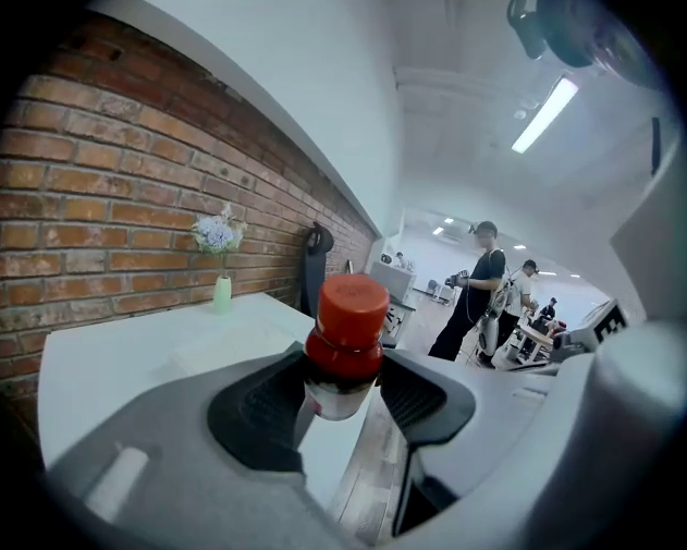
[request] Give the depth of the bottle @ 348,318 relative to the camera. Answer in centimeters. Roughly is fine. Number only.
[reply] 6
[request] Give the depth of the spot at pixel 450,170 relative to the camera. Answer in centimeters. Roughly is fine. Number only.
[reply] 223
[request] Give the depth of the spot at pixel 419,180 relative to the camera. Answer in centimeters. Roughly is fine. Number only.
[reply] 249
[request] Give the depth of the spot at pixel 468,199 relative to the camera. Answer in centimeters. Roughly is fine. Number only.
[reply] 222
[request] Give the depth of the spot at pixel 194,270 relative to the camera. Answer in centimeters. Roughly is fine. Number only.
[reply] 42
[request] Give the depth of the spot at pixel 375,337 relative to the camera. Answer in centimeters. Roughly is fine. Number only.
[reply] 7
